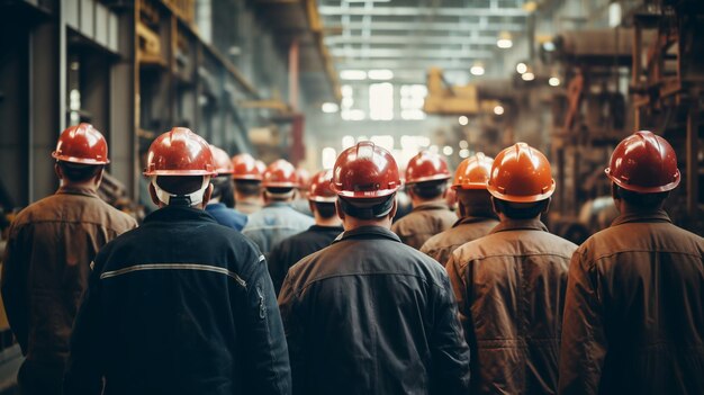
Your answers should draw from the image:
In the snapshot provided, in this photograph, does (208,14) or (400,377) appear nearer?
(400,377)

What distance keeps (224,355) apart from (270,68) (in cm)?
2815

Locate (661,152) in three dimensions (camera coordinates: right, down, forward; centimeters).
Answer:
(149, -22, 363)

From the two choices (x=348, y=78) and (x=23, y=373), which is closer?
(x=23, y=373)

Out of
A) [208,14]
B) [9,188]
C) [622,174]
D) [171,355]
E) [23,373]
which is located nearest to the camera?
[171,355]

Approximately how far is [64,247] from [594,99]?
1245 centimetres

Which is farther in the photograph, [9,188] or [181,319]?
[9,188]

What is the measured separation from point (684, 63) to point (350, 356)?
7.63 metres

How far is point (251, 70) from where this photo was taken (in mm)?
26531

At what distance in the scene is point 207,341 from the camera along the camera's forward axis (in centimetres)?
291

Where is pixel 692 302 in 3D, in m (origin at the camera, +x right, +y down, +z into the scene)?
(1.51, 0.46, 3.35)

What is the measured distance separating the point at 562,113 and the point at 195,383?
49.9 ft

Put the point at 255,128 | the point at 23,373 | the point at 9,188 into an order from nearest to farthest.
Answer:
the point at 23,373 → the point at 9,188 → the point at 255,128

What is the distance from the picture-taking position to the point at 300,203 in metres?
9.41

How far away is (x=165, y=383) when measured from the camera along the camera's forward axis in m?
2.88

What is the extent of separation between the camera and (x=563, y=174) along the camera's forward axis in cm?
1653

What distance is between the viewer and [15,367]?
6980 mm

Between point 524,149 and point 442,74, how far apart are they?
67.3 feet

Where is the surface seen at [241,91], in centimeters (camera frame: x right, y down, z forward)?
(-371, -354, 2523)

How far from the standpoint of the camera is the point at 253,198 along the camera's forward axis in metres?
7.93

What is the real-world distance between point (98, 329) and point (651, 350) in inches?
91.9

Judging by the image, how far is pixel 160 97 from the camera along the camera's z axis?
15812mm

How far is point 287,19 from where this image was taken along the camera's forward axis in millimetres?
27281
